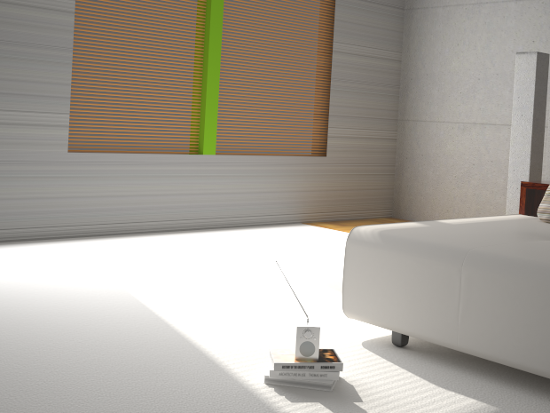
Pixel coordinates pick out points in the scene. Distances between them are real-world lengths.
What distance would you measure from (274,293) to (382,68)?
438 centimetres

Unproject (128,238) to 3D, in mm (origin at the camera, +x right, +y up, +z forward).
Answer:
(-1163, -248, 6351)

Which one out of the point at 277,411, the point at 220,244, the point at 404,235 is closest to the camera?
the point at 277,411

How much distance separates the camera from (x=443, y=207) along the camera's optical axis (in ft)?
26.9

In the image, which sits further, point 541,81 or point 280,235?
point 280,235

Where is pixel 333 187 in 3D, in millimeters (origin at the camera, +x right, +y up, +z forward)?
(599, 193, 8061)

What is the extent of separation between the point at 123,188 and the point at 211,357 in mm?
3350

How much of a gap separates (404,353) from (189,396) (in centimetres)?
110

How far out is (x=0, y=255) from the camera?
5.38 metres

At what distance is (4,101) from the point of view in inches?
226

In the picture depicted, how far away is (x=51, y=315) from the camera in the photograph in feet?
12.8

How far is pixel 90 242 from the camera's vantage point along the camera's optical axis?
6095 millimetres

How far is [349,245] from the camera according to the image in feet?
12.2

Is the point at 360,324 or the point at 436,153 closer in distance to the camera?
the point at 360,324

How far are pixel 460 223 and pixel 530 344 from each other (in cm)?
118

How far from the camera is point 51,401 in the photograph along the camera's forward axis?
9.15 ft

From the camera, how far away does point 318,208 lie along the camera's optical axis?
26.1ft

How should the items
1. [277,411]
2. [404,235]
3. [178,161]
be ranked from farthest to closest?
1. [178,161]
2. [404,235]
3. [277,411]

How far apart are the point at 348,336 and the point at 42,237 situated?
3134 mm

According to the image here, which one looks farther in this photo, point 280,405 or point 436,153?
point 436,153

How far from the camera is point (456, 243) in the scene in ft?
11.1

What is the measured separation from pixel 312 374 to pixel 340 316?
1141 millimetres

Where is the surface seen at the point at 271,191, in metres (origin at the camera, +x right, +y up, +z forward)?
(-0.03, 0.15, 7.52)
